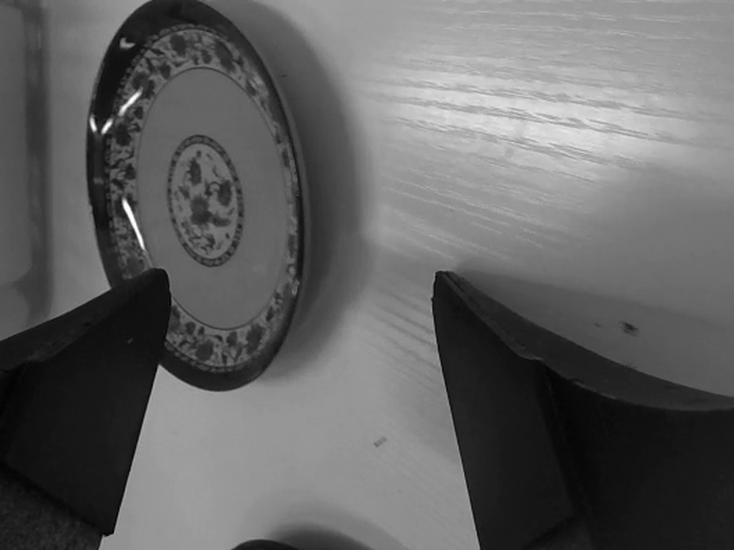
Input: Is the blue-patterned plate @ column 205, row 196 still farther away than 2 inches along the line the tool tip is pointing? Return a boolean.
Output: True
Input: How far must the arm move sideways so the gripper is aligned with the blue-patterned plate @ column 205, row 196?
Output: 1.6 inches left
